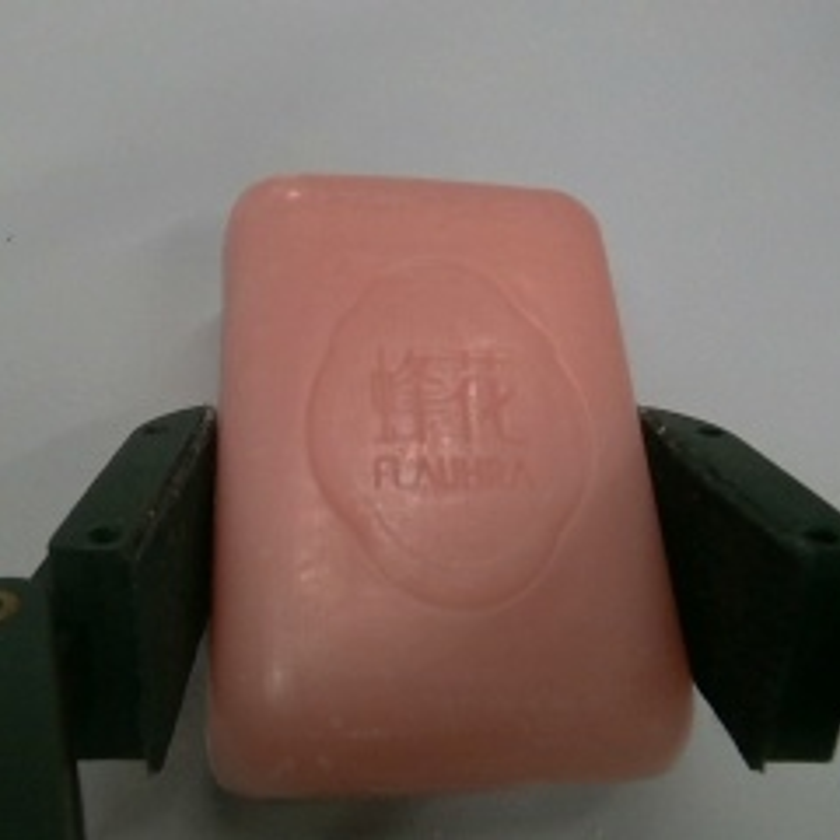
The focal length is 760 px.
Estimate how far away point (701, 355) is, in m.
0.13
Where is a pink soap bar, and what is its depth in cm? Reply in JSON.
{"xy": [449, 645], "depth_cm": 7.4}
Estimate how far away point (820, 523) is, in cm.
6.8
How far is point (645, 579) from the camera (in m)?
0.08
